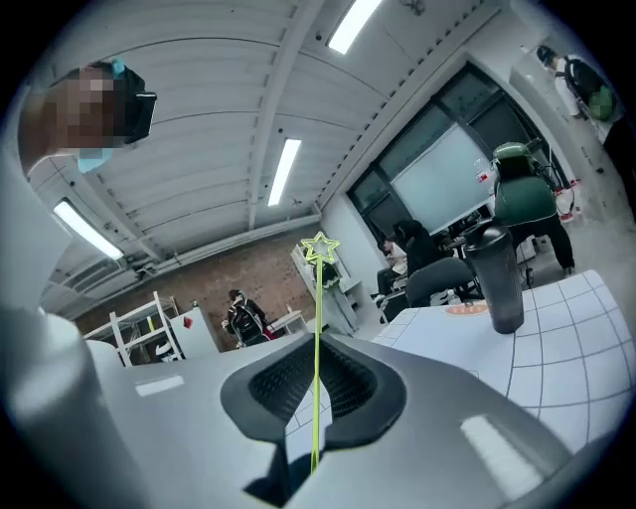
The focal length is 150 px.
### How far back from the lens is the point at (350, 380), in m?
About 0.08 metres.

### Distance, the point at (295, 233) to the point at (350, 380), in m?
About 3.91 metres.

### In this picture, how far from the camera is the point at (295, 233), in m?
About 3.87 metres.

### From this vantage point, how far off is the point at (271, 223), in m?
About 3.77 metres.

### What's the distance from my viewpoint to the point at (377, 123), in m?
About 1.98 metres.

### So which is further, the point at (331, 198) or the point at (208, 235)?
The point at (331, 198).

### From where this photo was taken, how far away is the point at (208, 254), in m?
About 2.58 metres.

